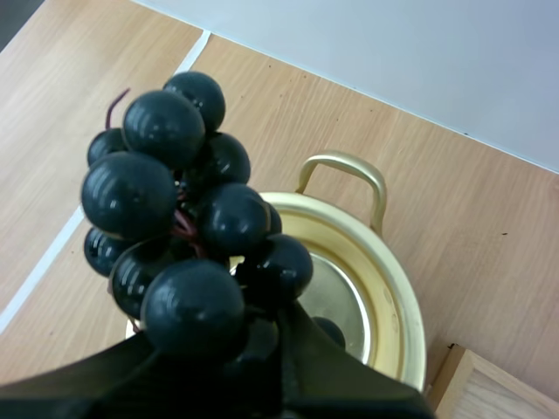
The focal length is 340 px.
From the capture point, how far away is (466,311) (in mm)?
235

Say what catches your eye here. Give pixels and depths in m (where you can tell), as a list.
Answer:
- grapes [178, 236]
- pot [385, 305]: 0.177 m

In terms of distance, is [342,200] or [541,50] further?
[342,200]

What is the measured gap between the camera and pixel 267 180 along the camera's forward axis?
11.41 inches

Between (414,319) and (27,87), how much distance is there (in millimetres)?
441

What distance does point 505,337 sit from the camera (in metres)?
0.227

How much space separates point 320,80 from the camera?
30.9cm

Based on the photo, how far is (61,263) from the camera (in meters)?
0.299

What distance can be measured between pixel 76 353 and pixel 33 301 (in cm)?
6.5

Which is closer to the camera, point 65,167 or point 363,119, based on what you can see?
point 363,119

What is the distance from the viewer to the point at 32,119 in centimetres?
35.3

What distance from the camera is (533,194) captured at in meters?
0.250

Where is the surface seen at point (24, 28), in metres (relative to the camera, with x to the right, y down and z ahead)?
(-0.302, -0.217, 0.394)

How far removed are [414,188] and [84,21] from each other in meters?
0.403

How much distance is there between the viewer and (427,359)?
23.0 cm

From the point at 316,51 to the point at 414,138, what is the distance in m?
0.109

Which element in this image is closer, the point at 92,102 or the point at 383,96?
the point at 383,96

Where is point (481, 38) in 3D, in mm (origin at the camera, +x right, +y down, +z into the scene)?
(115, -100, 192)
